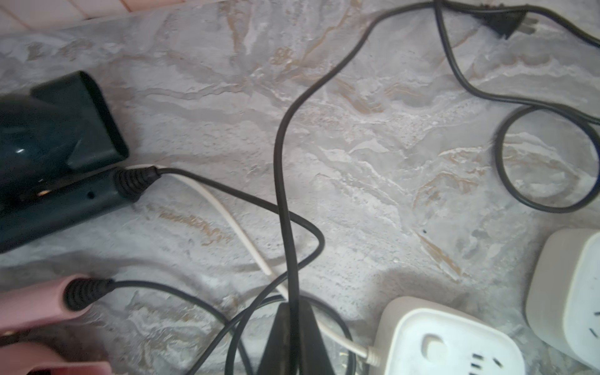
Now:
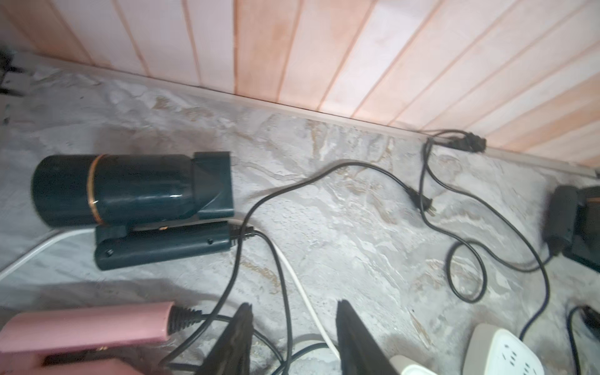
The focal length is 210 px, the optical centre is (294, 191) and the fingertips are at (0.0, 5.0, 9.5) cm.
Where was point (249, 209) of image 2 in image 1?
[158, 148]
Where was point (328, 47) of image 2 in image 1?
out of view
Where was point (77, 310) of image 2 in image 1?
out of view
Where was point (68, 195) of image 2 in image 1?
out of view
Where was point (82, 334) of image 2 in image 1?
out of view
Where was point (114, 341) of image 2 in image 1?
[10, 325]
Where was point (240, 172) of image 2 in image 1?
[140, 106]
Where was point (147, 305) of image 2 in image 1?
[49, 282]
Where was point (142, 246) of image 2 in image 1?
[20, 219]
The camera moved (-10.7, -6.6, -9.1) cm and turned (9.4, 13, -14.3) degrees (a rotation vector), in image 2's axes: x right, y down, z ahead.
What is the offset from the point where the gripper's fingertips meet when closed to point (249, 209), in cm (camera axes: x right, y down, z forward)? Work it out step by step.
Match in image 1: (158, 148)
Lens distortion: small
Without the rotation = (158, 148) rotated by (-9.4, -13, 14.3) degrees = (99, 135)
Disparity in x = 99 − 249 = -150 px
Pixels from centre = 99 − 294 = -195 px
Depth = (focal length × move right − pixels from centre × move ahead) / disparity = (210 × (-10.7) − (-195) × (-9.1)) / (-150) = (-2247 − 1774.5) / (-150) = -4021.5 / (-150) = 26.8 cm
Right of the camera = (x − centre x) × depth / focal length = (249 − 294) × 26.8 / 210 = -5.7 cm
Down from the camera = (y − centre y) × depth / focal length = (209 − 191) × 26.8 / 210 = 2.3 cm
From the fingertips = (right, down, depth) − fingertips = (-5.7, 2.3, 26.8) − (0.0, 5.0, 9.5) = (-5.7, -2.7, 17.3) cm
If I closed now, would that point be between the fingertips? no
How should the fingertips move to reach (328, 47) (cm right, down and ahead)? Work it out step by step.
Match in image 1: out of view, so can't triangulate
Depth ≈ 25.0 cm
Right of the camera ≈ 4.1 cm
Down from the camera ≈ -16.1 cm
From the fingertips = (right, down, depth) − fingertips = (4.1, -16.1, 25.0) − (0.0, 5.0, 9.5) = (4.1, -21.1, 15.5) cm
If I closed now, would that point be between the fingertips? no
